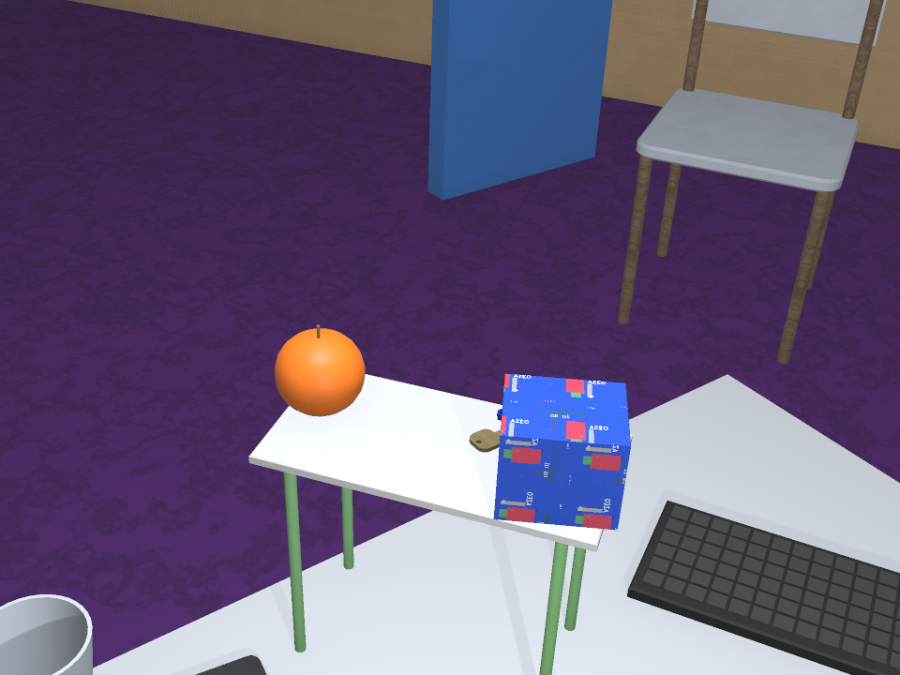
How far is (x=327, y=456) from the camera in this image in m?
0.778

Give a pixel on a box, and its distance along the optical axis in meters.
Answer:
[562, 452], 0.690 meters

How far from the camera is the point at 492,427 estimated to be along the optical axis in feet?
2.667

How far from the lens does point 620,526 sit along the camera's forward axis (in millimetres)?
1030

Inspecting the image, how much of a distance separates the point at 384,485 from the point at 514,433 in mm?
116

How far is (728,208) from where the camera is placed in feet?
10.307

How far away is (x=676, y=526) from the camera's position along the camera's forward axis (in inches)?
39.67

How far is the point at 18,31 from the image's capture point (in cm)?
428.3

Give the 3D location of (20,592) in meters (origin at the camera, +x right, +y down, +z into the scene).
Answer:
(-0.721, 0.429, 1.800)

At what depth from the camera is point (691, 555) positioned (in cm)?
97.6

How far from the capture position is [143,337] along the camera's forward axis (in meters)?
2.461

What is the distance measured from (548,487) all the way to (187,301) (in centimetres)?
202.9

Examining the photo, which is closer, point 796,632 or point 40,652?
point 40,652

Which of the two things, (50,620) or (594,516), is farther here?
(50,620)

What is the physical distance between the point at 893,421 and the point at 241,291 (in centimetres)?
153.5

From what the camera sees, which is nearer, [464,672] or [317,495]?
[464,672]

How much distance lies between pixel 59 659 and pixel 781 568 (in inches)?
24.26

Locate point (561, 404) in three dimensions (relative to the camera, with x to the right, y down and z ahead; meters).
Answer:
(0.074, 0.045, 0.717)
